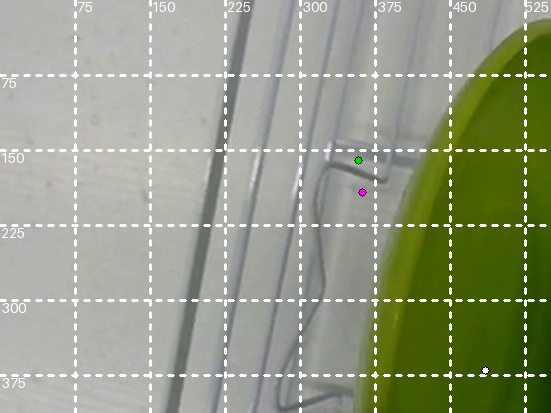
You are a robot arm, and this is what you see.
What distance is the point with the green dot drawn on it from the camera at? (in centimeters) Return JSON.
{"result_cm": 32.5}
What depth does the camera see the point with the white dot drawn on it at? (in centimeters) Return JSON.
{"result_cm": 18.8}
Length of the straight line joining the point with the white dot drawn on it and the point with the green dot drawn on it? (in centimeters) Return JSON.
{"result_cm": 15.0}
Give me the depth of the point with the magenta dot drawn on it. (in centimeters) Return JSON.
{"result_cm": 32.4}
